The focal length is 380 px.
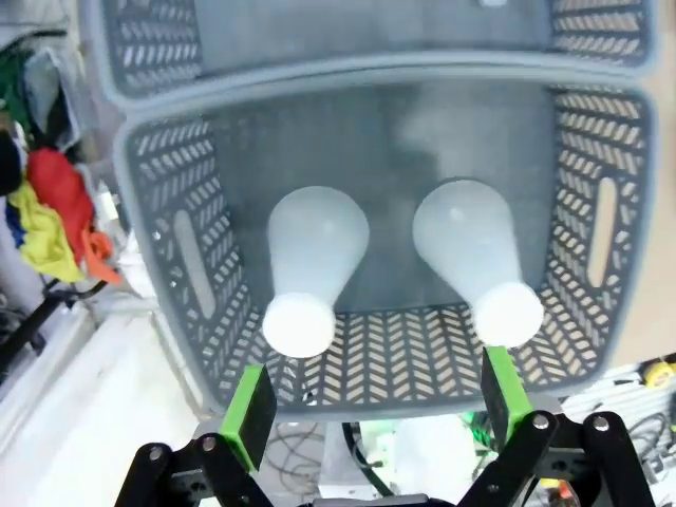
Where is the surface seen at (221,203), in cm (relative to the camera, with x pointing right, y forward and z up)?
(-9.9, 30.6, 4.7)

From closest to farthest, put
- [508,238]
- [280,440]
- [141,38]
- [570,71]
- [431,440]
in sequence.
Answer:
[570,71] → [141,38] → [508,238] → [431,440] → [280,440]

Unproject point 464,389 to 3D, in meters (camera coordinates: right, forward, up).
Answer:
(0.090, 0.261, -0.095)

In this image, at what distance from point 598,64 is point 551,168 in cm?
15.6

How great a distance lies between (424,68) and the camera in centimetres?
15.6

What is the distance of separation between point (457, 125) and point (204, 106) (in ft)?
0.64

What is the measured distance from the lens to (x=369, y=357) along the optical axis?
304 mm

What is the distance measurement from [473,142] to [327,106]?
0.12 meters

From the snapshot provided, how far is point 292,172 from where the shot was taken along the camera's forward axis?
1.004 feet

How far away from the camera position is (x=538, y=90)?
260 mm

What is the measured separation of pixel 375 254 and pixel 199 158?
0.552 ft

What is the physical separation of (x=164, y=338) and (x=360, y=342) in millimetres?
1473

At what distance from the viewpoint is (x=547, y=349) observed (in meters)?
0.28

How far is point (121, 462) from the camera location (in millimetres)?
1107

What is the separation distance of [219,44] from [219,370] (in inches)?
10.06

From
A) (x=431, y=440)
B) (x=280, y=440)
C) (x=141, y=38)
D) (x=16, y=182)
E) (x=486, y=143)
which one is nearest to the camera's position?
(x=141, y=38)

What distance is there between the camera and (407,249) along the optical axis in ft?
1.09

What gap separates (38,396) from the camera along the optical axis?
3.414ft

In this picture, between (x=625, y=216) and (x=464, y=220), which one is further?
(x=464, y=220)

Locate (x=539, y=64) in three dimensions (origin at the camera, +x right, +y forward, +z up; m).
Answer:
(0.093, 0.148, 0.092)

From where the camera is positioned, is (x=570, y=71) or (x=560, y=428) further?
(x=570, y=71)

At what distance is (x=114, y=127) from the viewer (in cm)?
113.9
